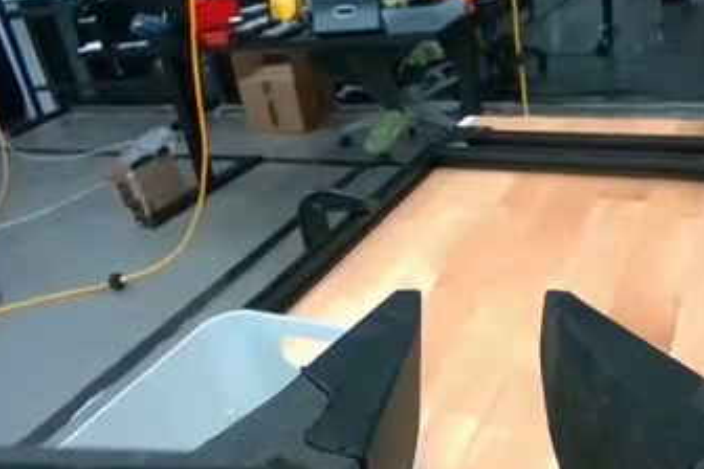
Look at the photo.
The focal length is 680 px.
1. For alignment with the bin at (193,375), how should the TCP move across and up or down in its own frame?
Left: 15.4 centimeters / down: 19.3 centimeters
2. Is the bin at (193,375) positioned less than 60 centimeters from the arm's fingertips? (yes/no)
Yes
